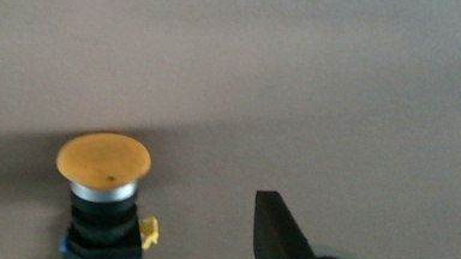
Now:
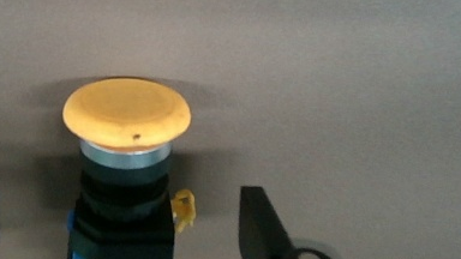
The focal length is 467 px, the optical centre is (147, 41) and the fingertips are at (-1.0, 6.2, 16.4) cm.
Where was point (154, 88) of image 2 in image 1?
[124, 140]
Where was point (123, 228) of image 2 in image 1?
[104, 247]
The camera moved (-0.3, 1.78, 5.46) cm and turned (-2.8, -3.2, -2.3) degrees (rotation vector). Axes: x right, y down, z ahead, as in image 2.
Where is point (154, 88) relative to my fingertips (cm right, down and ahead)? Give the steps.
In image 1: (124, 140)
Lens distortion: small
Corrected for the turn = (124, 140) rotated by (2.8, 3.2, 2.3) degrees = (147, 116)
Shift in y = 116 - 88 = 28 px
Pixels from centre = 116 - 41 = 75 px
Depth = (focal length × move down - pixels from centre × move ahead) / shift = (467 × 1.78 - 75 × 5.46) / 28 = (831.26 - 409.5) / 28 = 421.76 / 28 = 15.1 cm
Right of the camera = (x - centre x) × depth / focal length = (154 - 147) × 15.1 / 467 = 0.2 cm
Down from the camera = (y - centre y) × depth / focal length = (88 - 41) × 15.1 / 467 = 1.5 cm
From the fingertips = (right, down, depth) - fingertips = (0.2, 1.5, 15.1) - (-1.0, 6.2, 16.4) = (1.2, -4.7, -1.3) cm
If I closed now, would that point be between the fingertips? no
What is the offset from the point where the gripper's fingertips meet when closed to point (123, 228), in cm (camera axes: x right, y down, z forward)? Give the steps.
In image 1: (104, 247)
Lens distortion: small
Corrected for the turn = (104, 247) rotated by (2.8, 3.2, 2.3) degrees = (123, 218)
Shift in y = 218 - 228 = -10 px
Pixels from centre = 218 - 41 = 177 px
Depth = (focal length × move down - pixels from centre × move ahead) / shift = (467 × 1.78 - 177 × 5.46) / (-10) = (831.26 - 966.42) / (-10) = -135.16 / (-10) = 13.5 cm
Right of the camera = (x - centre x) × depth / focal length = (123 - 147) × 13.5 / 467 = -0.7 cm
Down from the camera = (y - centre y) × depth / focal length = (228 - 41) × 13.5 / 467 = 5.4 cm
From the fingertips = (right, down, depth) - fingertips = (-0.7, 5.4, 13.5) - (-1.0, 6.2, 16.4) = (0.3, -0.8, -2.9) cm
If I closed now, would that point be between the fingertips? maybe
